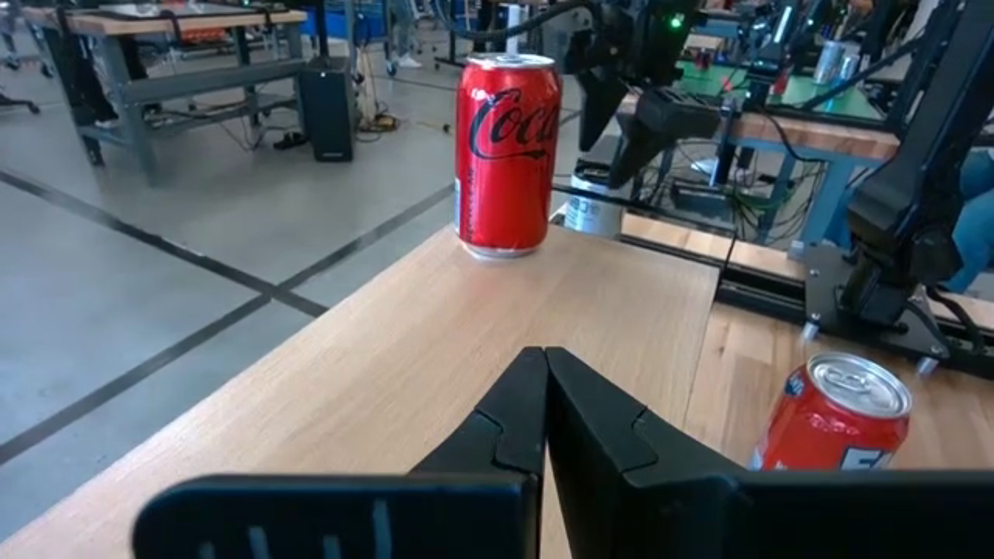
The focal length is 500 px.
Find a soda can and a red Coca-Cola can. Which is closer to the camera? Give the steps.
Soda can: pixel (830, 61), depth ≈ 180.9 cm
Red Coca-Cola can: pixel (508, 95), depth ≈ 25.6 cm
Compare the depths: 25.6 < 180.9
Closer to the camera: red Coca-Cola can
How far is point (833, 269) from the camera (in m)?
0.62
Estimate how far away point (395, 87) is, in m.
5.04
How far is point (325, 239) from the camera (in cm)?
243.4
